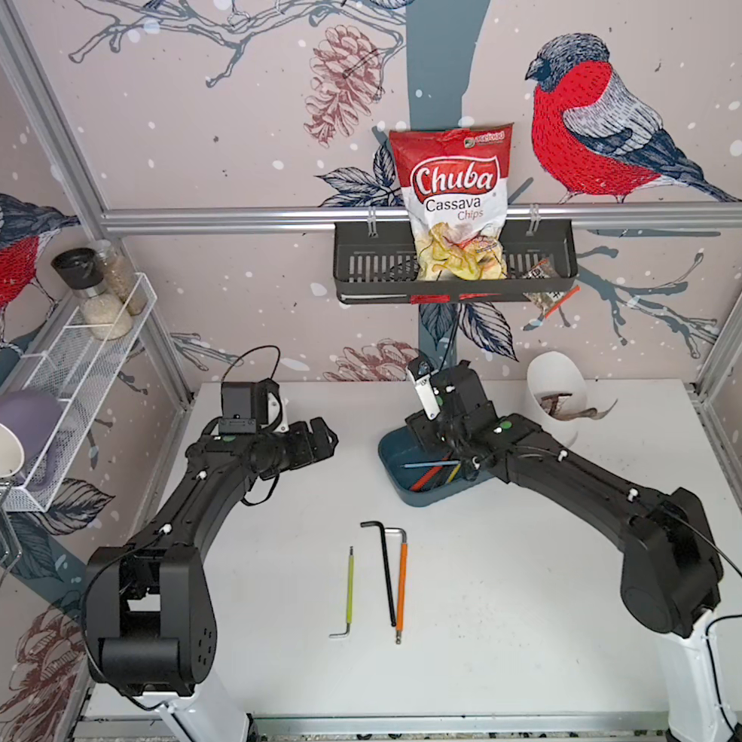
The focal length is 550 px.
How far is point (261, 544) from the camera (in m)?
1.00
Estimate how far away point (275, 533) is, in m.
1.00
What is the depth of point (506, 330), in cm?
119.6
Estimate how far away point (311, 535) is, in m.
1.00
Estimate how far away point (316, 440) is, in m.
0.84
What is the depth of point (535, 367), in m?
1.05
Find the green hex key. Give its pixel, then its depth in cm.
(352, 563), 96.4 cm
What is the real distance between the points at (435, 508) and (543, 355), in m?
0.36
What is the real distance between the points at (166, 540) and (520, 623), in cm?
60.1
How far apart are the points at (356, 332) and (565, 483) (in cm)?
70.3
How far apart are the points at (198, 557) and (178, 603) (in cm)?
4.0
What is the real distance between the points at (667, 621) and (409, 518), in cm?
55.3
